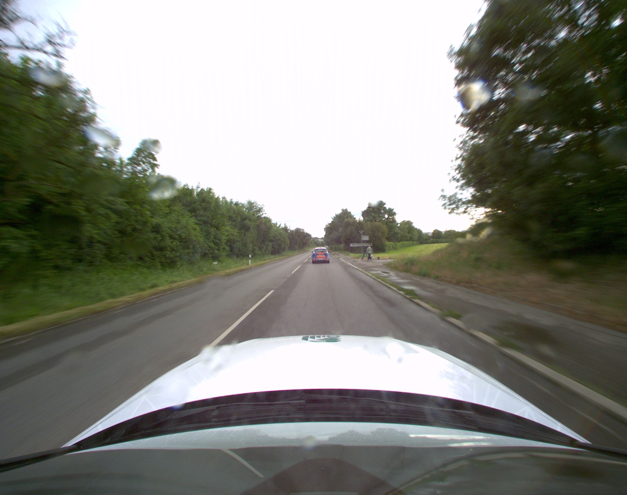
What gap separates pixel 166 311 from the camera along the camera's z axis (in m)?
6.26

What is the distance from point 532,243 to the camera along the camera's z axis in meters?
6.73

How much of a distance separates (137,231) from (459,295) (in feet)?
54.0

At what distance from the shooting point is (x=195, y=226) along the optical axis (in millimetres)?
19125

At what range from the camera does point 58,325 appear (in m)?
5.32

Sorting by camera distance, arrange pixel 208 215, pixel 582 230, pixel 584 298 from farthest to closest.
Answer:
pixel 208 215 → pixel 582 230 → pixel 584 298

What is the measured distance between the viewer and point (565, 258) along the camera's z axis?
6163 mm

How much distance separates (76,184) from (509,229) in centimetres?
1587

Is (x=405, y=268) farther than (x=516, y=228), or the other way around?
(x=405, y=268)

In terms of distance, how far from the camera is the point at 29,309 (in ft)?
21.8

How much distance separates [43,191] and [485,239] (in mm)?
16962

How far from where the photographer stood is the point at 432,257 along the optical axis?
1166 centimetres

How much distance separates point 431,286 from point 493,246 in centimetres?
377

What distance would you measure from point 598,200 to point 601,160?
89 centimetres

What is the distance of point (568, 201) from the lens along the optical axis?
18.1 feet

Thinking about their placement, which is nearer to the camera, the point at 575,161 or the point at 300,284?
the point at 575,161

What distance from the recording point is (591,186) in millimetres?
5151

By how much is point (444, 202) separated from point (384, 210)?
5506 centimetres

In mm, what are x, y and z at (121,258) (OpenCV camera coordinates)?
(-10939, 710, 13086)

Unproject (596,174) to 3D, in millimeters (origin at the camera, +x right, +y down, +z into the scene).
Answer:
(6696, -1692, 5646)

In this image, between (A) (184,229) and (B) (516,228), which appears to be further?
(A) (184,229)

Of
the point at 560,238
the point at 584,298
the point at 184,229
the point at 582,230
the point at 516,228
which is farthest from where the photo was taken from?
the point at 184,229

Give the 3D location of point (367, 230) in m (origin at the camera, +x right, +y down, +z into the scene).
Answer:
(10.80, -3.30, 51.32)
